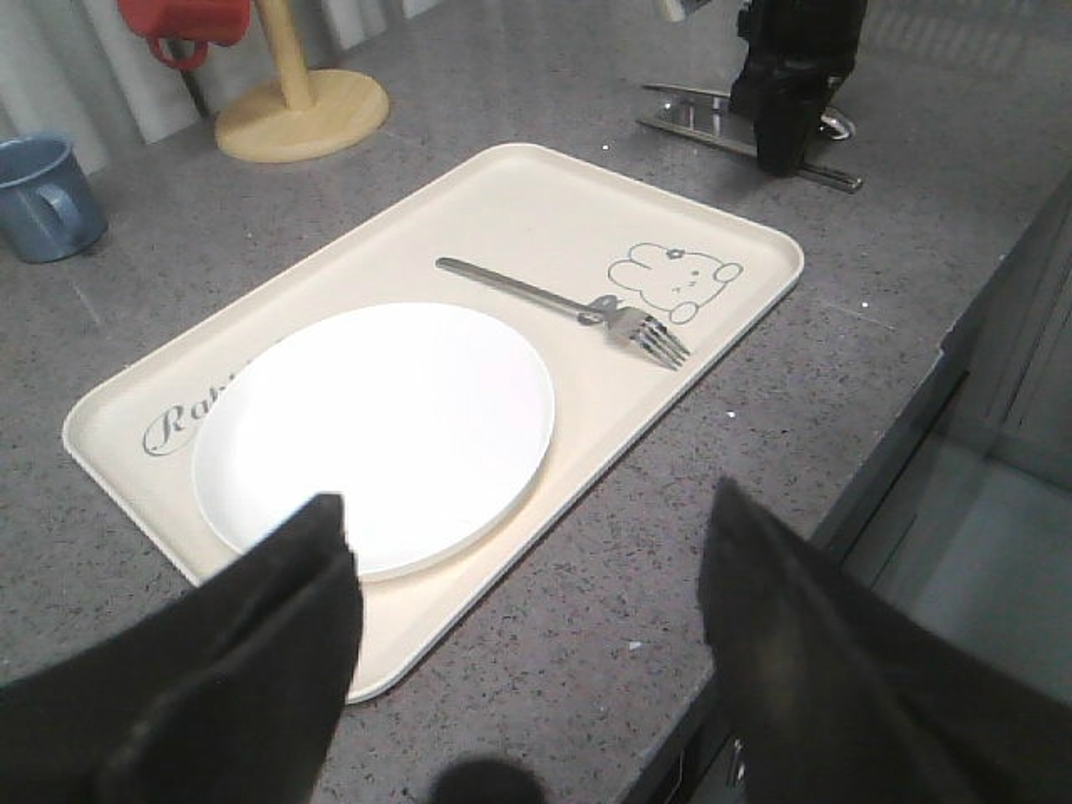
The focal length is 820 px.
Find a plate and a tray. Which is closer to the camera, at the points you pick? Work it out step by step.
Plate: at (407, 409), depth: about 44.6 cm
Tray: at (548, 218), depth: about 57.3 cm
Compare the depths: 44.6 < 57.3
Closer to the camera: plate
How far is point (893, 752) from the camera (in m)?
0.070
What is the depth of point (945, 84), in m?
0.647
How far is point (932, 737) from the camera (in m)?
0.067
